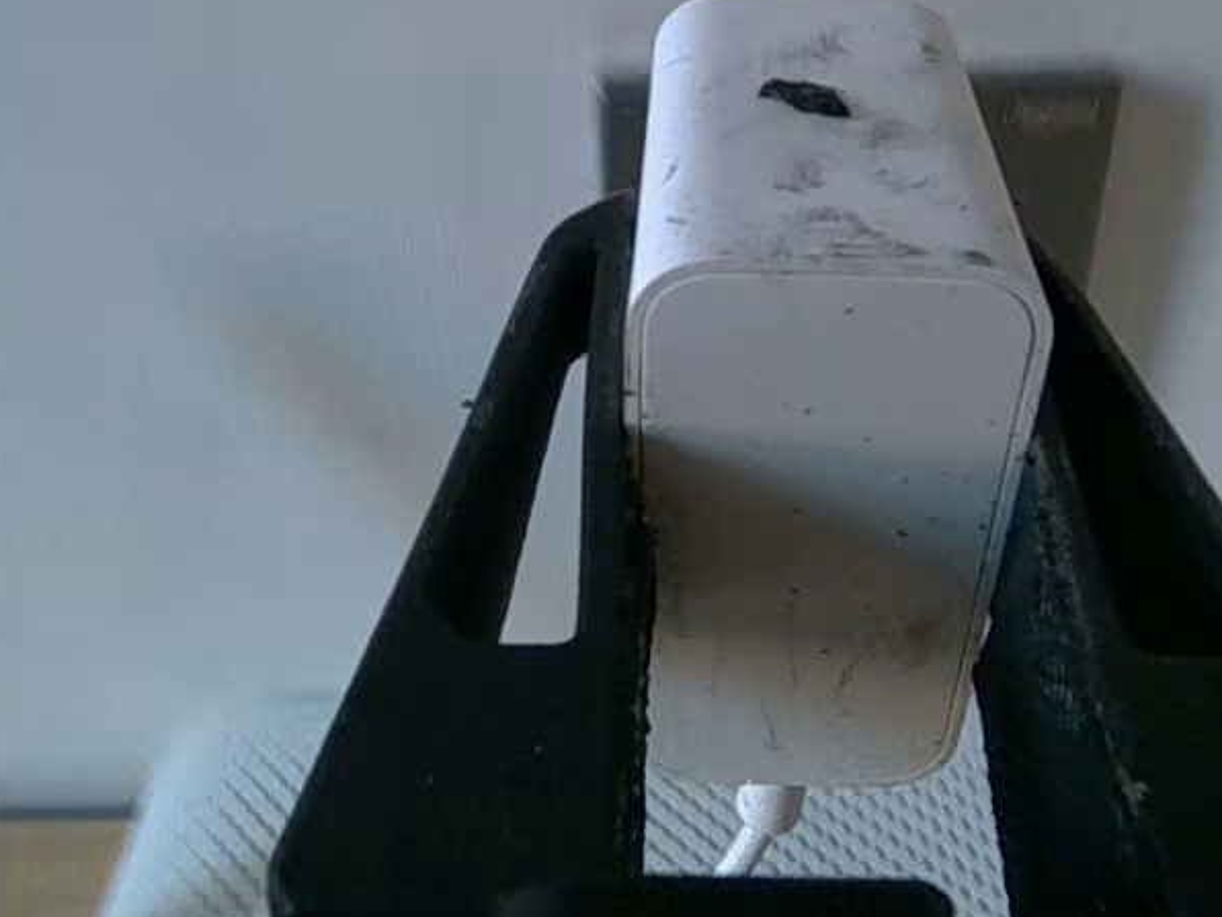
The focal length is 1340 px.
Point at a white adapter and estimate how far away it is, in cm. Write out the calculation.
Location: (837, 314)
Edge pixels: (628, 391), (1040, 391)
Apparent span = 1040 - 628 = 412 px
Physical span: about 2.9 cm
Depth = focal length * physical span / apparent span = 1340 * 2.9 / 412 = 9.4 cm
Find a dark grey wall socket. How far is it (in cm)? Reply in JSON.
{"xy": [1048, 105], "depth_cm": 23.5}
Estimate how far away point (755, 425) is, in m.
0.097
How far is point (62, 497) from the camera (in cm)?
27.8
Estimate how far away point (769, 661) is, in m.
0.110
